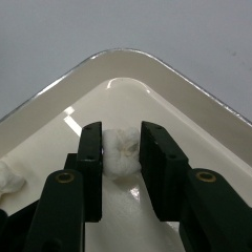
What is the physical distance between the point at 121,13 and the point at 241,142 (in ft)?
0.434

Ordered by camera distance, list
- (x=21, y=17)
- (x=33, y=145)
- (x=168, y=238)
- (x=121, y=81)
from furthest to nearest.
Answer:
(x=21, y=17) → (x=121, y=81) → (x=33, y=145) → (x=168, y=238)

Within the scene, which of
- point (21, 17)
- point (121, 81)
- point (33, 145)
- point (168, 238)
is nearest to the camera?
point (168, 238)

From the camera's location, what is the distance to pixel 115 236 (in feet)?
0.339

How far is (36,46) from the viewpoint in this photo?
16.7cm

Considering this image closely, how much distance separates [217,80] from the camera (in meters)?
0.148

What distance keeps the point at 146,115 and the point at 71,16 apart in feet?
0.365

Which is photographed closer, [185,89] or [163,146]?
[163,146]

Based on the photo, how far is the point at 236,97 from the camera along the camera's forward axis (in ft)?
0.464

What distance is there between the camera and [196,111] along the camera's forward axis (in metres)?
0.127

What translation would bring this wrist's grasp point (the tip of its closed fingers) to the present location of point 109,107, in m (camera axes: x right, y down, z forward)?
(-0.007, -0.017, 0.024)

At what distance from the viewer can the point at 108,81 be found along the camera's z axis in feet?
0.476

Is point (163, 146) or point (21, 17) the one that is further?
point (21, 17)

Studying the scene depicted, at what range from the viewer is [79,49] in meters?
0.164

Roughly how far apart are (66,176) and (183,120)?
3.34 inches

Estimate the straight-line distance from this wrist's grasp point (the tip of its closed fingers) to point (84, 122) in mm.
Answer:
30

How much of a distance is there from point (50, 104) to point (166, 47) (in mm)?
89

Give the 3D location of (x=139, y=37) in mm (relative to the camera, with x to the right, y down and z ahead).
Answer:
(9, -65, 168)

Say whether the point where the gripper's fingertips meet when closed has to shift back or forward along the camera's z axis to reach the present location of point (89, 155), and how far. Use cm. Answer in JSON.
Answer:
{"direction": "back", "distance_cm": 4.0}

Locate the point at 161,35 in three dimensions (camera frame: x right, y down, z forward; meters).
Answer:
(0.025, -0.066, 0.168)

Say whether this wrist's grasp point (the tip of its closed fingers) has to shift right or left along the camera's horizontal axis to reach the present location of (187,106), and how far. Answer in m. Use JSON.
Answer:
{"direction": "right", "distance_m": 0.036}

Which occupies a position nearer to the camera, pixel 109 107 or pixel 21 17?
pixel 109 107

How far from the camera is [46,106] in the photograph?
0.417 feet

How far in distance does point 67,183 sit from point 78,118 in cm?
7.5

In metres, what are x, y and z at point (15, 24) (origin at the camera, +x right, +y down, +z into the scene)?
(-0.092, -0.084, 0.180)

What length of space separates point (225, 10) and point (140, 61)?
3.64 inches

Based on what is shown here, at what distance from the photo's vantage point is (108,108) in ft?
0.448
